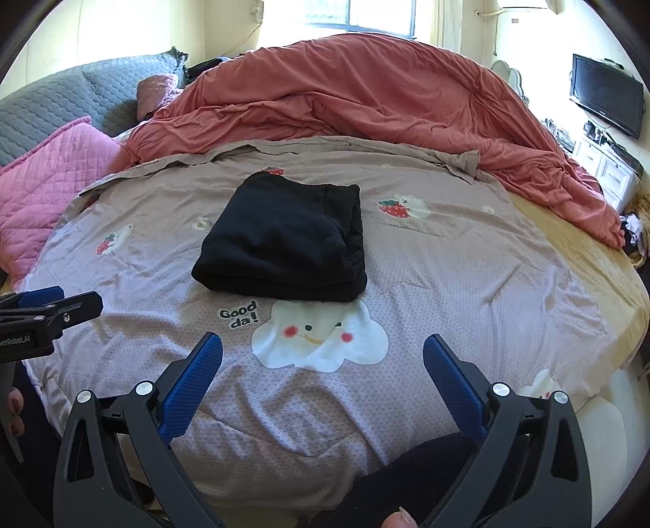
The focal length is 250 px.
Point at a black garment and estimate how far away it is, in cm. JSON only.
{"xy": [285, 239], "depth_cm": 27.6}
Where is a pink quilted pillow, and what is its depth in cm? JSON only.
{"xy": [157, 90], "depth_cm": 78.7}
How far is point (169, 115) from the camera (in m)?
0.702
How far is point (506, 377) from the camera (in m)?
0.194
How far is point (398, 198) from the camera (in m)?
0.446
